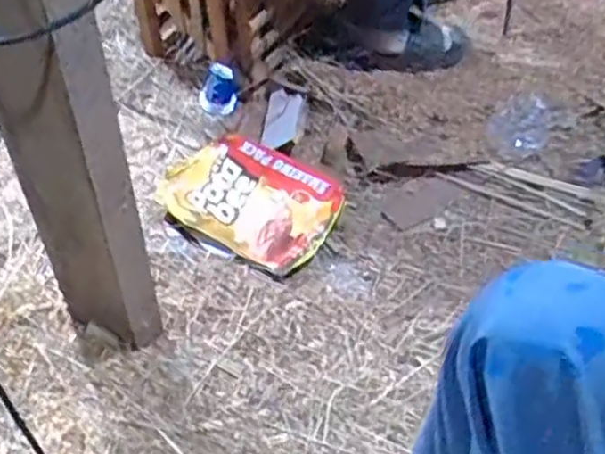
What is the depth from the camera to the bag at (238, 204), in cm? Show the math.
Opposite edges: (169, 168), (322, 244)
Real span parallel to the image plane ≈ 28.3 cm
Span in the image = √((322 − 169)² + (244 − 168)²) = 171 px
Focal length ≈ 710 px
Depth = focal length × real span ÷ span in the image = 710 × 28.3 ÷ 171 = 117.5 cm
